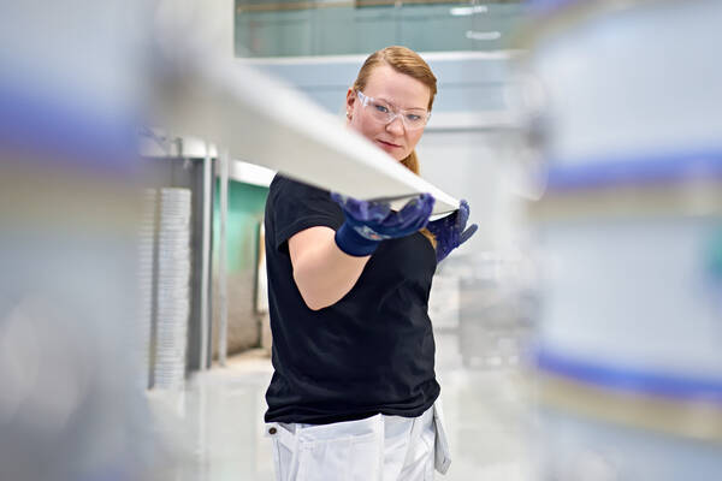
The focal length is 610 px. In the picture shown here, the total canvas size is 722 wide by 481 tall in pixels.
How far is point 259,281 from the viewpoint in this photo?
661 cm

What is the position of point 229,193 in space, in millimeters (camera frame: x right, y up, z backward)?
(-1384, 499, -6406)

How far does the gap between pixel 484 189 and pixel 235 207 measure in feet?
8.78

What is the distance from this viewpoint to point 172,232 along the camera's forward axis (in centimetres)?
499

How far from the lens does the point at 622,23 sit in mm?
1094

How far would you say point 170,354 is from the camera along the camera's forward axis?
4.87 metres

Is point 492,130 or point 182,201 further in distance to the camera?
point 182,201

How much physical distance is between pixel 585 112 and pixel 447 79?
5419mm

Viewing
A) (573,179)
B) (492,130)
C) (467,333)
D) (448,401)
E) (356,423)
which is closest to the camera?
(356,423)

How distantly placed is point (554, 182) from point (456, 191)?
5935 millimetres

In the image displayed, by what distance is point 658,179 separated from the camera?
1.00m

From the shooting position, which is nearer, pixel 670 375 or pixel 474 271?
pixel 670 375

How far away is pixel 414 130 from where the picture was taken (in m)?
1.04

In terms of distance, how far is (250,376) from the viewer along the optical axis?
546 centimetres

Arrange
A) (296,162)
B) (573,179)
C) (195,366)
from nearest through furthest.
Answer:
1. (296,162)
2. (573,179)
3. (195,366)

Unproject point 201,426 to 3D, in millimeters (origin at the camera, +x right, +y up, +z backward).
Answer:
(-1005, -1172, -3846)

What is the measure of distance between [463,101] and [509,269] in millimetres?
2175

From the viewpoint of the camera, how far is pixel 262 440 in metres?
3.63

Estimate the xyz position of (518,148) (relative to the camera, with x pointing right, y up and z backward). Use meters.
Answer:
(0.33, 0.19, -1.28)

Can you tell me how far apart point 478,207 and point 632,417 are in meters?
5.67

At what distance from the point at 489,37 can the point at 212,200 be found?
284cm

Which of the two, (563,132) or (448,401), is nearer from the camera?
(563,132)

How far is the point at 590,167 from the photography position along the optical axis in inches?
44.4
